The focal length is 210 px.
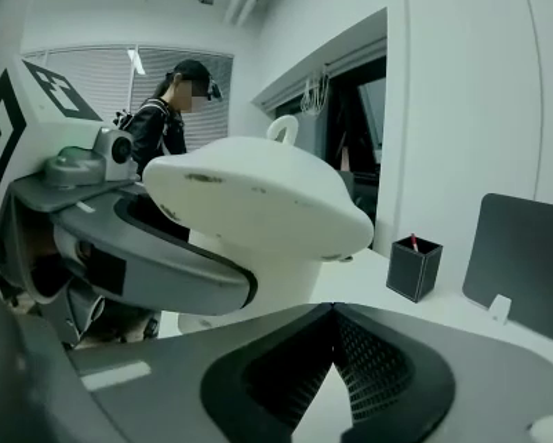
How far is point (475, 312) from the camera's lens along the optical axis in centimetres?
28.9

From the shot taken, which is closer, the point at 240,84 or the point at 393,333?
the point at 393,333

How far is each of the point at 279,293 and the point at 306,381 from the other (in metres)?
0.056

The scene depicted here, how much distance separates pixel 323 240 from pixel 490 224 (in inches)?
15.63

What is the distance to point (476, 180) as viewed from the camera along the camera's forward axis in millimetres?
417

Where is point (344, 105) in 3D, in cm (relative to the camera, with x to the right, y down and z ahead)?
(46.2, -85.0, 132.2)

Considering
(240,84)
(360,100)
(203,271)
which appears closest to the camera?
(203,271)

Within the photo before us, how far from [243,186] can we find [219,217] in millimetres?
22

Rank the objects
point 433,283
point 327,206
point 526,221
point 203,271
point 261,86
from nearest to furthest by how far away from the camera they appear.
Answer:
point 327,206
point 203,271
point 526,221
point 433,283
point 261,86

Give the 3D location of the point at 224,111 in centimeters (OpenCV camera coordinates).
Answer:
(-66.3, -125.7, 229.1)

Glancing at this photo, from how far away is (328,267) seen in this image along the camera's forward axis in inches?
22.13

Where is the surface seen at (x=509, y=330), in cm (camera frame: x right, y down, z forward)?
(40.5, 22.8, 21.5)

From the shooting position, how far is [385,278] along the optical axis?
0.475 m

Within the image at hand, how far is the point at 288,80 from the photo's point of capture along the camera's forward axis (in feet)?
5.108

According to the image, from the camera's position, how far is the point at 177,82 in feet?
2.684

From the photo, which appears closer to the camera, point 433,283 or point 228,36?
point 433,283

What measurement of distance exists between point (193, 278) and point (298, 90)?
1.868m

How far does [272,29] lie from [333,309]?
2510 millimetres

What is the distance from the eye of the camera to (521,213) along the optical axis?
19.6cm

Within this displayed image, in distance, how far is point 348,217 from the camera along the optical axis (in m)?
0.086

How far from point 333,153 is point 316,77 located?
59.7 centimetres

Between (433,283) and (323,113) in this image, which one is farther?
(323,113)

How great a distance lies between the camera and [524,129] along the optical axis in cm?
25.6
